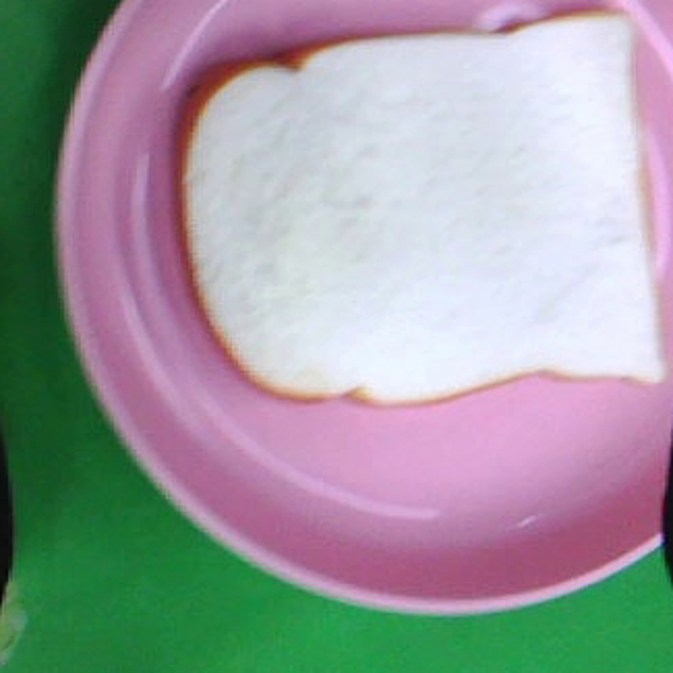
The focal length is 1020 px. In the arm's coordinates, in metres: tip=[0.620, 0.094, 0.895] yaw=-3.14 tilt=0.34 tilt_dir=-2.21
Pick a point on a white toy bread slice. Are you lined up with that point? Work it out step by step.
White toy bread slice: pixel (415, 214)
Where the gripper would land: (208, 276)
Gap right in the picture ≈ 0.053 m
Gap up in the picture ≈ 0.016 m
Picture right, in the arm's axes = (cos(yaw), sin(yaw)) = (cos(-3.14), sin(-3.14)) = (-1.000, -0.002)
Picture up, in the arm's axes = (-sin(yaw), cos(yaw)) = (0.002, -1.000)
Move = gap right × picture right + gap up × picture up = 0.053 × (-1.000, -0.002) + 0.016 × (0.002, -1.000) = (-0.053, -0.016) m
Target = tip + move = (0.620, 0.094) + (-0.053, -0.016) = (0.567, 0.078) m
Length of the move = √((-0.053)² + (-0.016)²) = 0.055 m
Lined up (within 0.02 m)? 0.055 ≥ 0.02, so no
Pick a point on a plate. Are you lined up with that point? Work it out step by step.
Plate: pixel (502, 498)
Where the gripper would land: (208, 276)
Gap right in the picture ≈ 0.086 m
Gap up in the picture ≈ -0.068 m
Picture right, in the arm's axes = (cos(yaw), sin(yaw)) = (cos(-3.14), sin(-3.14)) = (-1.000, -0.002)
Picture up, in the arm's axes = (-sin(yaw), cos(yaw)) = (0.002, -1.000)
Move = gap right × picture right + gap up × picture up = 0.086 × (-1.000, -0.002) + (-0.068) × (0.002, -1.000) = (-0.086, 0.068) m
Target = tip + move = (0.620, 0.094) + (-0.086, 0.068) = (0.534, 0.162) m
Length of the move = √((-0.086)² + 0.068²) = 0.110 m
Lined up (within 0.02 m)? 0.110 ≥ 0.02, so no
